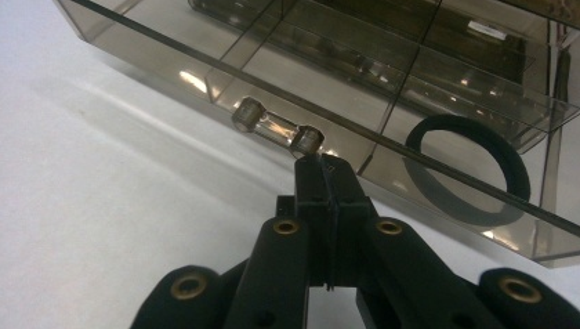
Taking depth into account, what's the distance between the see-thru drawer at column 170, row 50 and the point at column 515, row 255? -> 18.1 centimeters
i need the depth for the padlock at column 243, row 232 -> I'd need a view that shows the padlock, and this one doesn't.
